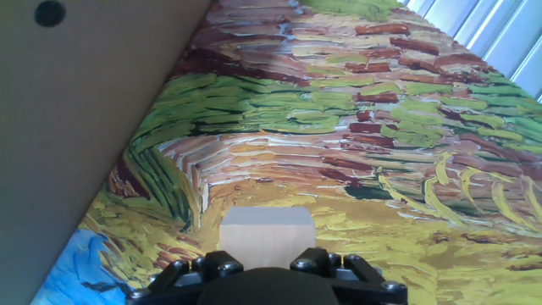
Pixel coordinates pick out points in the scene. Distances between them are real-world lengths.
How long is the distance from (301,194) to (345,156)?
6.6 cm

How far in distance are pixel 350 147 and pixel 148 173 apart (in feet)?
0.752

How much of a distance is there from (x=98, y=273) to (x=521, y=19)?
21.65 inches

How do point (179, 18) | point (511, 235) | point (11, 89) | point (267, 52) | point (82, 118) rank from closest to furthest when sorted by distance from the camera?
point (11, 89) < point (82, 118) < point (179, 18) < point (267, 52) < point (511, 235)

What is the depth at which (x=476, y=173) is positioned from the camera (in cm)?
43.4

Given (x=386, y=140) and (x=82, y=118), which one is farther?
(x=386, y=140)

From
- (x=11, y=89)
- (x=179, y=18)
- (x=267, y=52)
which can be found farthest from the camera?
(x=267, y=52)

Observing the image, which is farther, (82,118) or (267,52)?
(267,52)

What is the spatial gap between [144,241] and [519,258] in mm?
438

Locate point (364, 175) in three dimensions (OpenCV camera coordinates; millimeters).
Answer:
(104, 31, 434)

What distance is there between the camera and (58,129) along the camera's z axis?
13.75 inches

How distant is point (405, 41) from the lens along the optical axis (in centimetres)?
41.4

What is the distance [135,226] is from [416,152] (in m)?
0.331

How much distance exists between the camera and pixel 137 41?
0.364 metres

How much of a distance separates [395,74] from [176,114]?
0.245 meters

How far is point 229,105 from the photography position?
0.424 meters

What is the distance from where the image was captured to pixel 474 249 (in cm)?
44.7

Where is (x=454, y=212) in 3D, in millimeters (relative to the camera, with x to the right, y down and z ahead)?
(207, 73, 440)

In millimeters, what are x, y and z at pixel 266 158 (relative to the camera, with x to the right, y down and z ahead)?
(-8, 10, 433)

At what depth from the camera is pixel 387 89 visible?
42.1 centimetres

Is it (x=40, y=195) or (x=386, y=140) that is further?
(x=386, y=140)

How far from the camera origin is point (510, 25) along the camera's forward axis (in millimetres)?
412

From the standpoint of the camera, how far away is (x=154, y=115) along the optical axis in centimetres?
42.2
